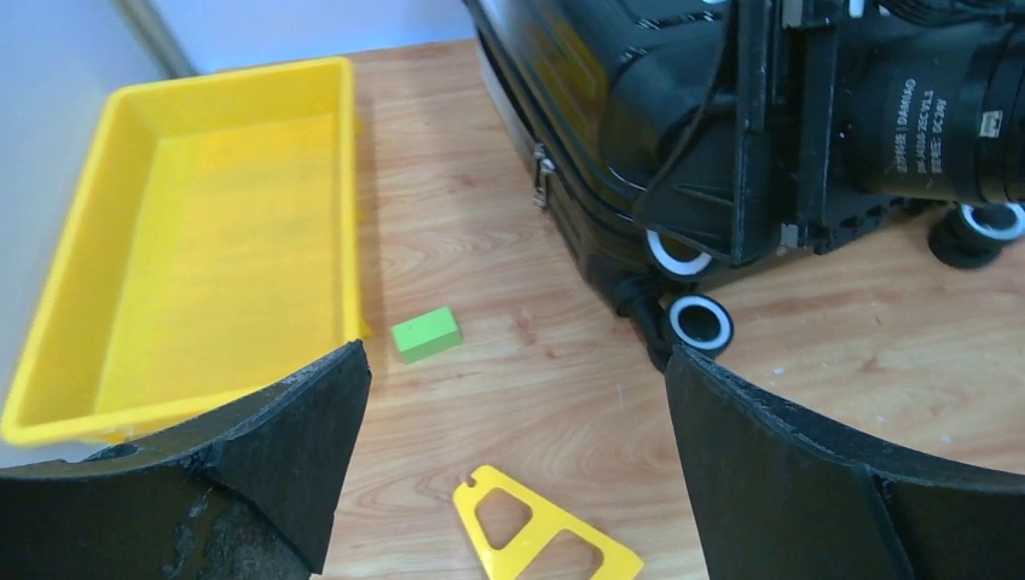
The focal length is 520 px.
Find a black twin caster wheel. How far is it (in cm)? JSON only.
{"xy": [973, 232], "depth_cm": 42.4}
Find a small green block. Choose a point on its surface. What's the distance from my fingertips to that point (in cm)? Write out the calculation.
Where the fingertips would meet: pixel (517, 357), depth ≈ 14.9 cm
Small green block: pixel (428, 335), depth ≈ 41.9 cm
Ahead = object depth - fingertip depth = 41.9 - 14.9 = 27.0 cm
Right of the fingertips ≈ -7.4 cm
Down from the fingertips ≈ 1.4 cm
Distance = sqrt(ahead^2 + right^2 + down^2) = sqrt(27.0^2 + (-7.4)^2 + 1.4^2) = 28.0 cm
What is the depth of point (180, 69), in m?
0.63
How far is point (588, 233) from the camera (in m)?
0.38
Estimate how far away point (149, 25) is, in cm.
58.7
